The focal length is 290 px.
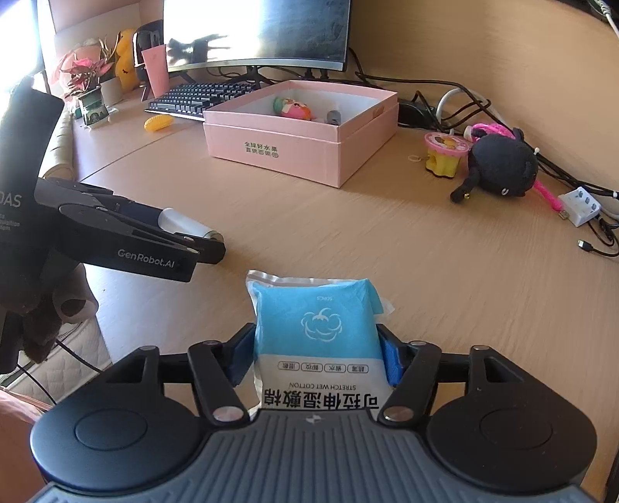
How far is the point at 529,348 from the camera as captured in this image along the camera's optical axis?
6.26 inches

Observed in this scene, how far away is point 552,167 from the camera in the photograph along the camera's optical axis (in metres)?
0.309

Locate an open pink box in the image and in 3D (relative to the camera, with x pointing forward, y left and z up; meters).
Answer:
[271, 155], at (0.306, 0.048, 0.120)

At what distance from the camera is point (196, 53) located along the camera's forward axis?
23.51 inches

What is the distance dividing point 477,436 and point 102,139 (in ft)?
2.638

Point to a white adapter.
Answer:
(580, 205)

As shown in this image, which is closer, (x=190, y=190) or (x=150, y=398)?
(x=150, y=398)

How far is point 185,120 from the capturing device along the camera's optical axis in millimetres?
509

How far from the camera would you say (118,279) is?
0.703 ft

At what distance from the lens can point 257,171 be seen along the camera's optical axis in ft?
1.065

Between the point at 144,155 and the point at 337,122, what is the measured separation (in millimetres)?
322

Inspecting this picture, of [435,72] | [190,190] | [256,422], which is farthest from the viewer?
[435,72]

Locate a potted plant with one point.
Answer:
(87,89)

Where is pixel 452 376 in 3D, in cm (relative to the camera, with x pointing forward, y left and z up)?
(8.2, -4.5, -3.7)

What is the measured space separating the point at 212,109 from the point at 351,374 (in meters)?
0.361

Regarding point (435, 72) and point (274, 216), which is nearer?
point (274, 216)

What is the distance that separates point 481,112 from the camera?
0.366 metres

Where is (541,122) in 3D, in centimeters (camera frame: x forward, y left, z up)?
(30.5, -35.2, 21.7)

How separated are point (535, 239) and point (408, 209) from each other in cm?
14.5

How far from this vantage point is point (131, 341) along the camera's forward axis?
17.4 cm
